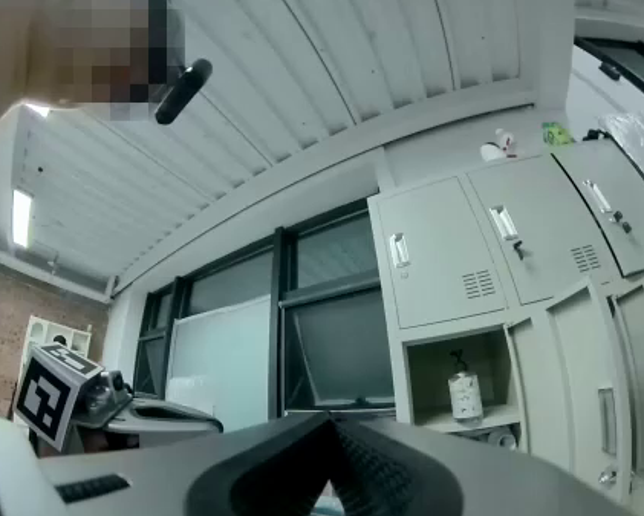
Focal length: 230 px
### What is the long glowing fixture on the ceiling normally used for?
It is used to light up the room.

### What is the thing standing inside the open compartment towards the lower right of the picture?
A white pump bottle

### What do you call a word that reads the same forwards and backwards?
A palindrome

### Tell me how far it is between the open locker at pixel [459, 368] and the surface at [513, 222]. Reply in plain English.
Looks like 39.6 centimetres.

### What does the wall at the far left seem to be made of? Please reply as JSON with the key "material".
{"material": "brick"}

